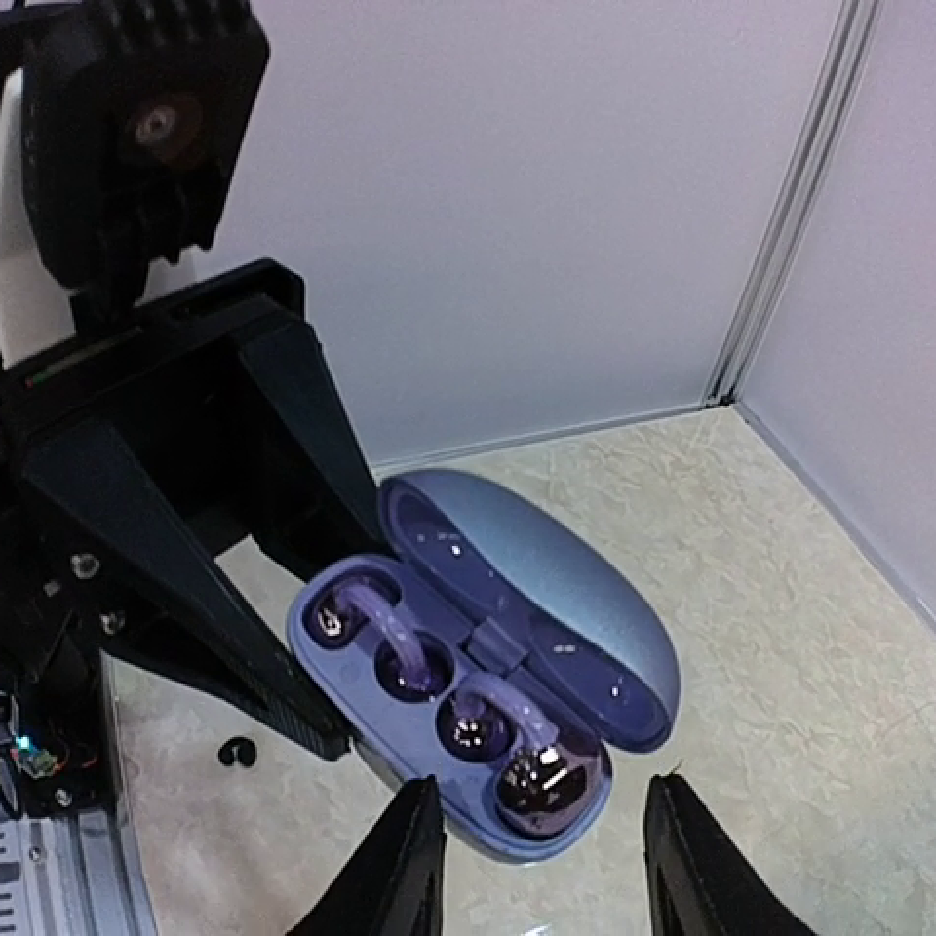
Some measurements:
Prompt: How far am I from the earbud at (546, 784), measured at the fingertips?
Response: 0.3 inches.

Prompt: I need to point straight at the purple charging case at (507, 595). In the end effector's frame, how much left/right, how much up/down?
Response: Left 0.2 inches / up 1.0 inches.

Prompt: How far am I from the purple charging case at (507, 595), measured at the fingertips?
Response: 1.3 inches.

